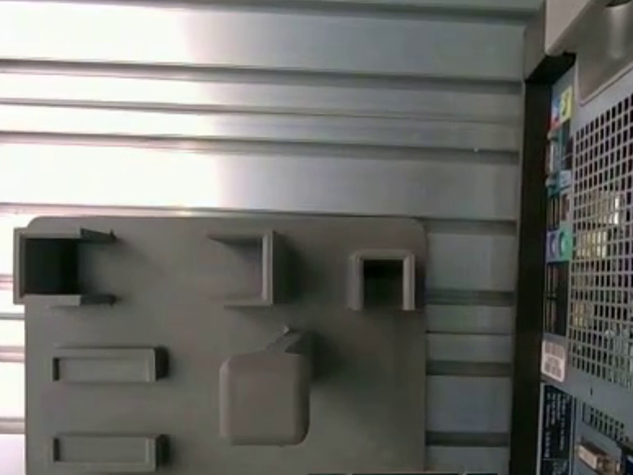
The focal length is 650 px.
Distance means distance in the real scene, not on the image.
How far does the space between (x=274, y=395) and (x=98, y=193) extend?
0.206 metres

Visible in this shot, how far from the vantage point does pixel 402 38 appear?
1.200 feet

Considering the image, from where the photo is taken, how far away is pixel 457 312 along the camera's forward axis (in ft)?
1.163

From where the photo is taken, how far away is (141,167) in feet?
1.219

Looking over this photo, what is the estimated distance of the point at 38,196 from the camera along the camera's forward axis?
375 millimetres

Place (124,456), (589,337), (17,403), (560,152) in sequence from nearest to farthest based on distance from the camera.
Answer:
(589,337) < (560,152) < (124,456) < (17,403)

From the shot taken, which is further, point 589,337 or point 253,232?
point 253,232

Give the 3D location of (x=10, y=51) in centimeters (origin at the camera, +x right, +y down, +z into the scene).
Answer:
(-16.8, -10.2, 38.2)

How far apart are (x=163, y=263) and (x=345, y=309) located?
102 mm

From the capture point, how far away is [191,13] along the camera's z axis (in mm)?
375

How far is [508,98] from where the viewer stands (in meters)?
0.359

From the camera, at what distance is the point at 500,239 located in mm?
355

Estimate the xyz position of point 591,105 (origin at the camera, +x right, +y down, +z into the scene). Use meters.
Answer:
(0.122, -0.059, 0.280)

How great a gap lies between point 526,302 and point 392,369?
81mm

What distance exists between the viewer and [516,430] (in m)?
0.330

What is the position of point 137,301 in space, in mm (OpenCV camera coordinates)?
(-96, 35, 360)

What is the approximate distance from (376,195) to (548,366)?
131 millimetres

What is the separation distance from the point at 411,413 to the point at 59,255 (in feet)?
0.681

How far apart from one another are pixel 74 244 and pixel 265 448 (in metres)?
0.152

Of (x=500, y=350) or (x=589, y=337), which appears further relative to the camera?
(x=500, y=350)

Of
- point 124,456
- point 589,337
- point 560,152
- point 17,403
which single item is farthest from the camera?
point 17,403

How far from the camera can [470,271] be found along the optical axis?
1.165ft

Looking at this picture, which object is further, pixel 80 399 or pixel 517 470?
pixel 80 399
